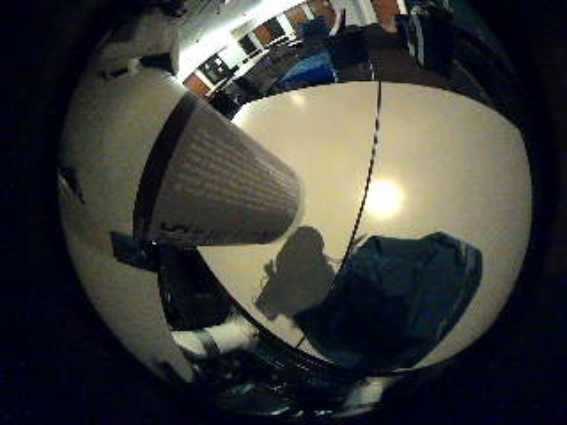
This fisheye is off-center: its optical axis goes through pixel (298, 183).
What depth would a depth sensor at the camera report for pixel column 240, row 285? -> 274 mm
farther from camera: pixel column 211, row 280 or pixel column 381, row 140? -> pixel column 211, row 280
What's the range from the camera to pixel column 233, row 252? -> 331 mm
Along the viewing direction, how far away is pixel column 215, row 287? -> 771 mm
